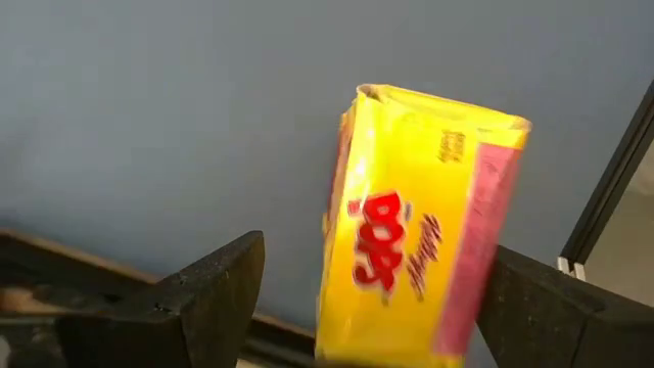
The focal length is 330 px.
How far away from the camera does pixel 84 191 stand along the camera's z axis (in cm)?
19.9

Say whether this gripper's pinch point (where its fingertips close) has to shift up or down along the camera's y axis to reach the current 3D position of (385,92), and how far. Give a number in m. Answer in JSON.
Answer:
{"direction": "up", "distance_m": 0.041}

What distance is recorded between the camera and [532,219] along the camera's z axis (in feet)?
0.69

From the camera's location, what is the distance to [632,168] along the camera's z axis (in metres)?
0.20

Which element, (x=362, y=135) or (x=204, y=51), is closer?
(x=362, y=135)

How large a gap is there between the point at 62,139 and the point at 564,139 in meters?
0.30

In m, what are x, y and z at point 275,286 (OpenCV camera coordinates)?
(-0.035, 0.065, 0.214)

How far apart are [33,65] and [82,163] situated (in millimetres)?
59

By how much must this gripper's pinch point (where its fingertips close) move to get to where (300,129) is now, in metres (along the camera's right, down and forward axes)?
(-0.027, -0.053, 0.087)

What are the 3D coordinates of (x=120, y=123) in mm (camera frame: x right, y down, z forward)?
(-123, -37, 192)

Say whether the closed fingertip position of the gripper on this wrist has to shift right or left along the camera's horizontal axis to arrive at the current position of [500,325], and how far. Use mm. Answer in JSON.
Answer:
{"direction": "right", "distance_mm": 32}

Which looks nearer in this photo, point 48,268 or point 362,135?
point 362,135

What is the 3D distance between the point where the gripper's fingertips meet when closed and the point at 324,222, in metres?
0.10

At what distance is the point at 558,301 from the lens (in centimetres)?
6.4

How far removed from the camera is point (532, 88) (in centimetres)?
19.7

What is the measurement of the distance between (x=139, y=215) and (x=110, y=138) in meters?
0.05

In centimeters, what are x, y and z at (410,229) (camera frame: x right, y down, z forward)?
(1.8, 1.0, 7.5)

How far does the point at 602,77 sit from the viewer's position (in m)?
0.20

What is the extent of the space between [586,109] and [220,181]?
227 mm

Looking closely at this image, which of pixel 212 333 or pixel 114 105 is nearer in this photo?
pixel 212 333

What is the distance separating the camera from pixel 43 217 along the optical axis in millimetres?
201

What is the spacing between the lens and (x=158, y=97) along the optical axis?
191mm

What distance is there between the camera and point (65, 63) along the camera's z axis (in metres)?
0.19

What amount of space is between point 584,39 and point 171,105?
0.804ft

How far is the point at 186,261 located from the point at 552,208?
0.775 feet
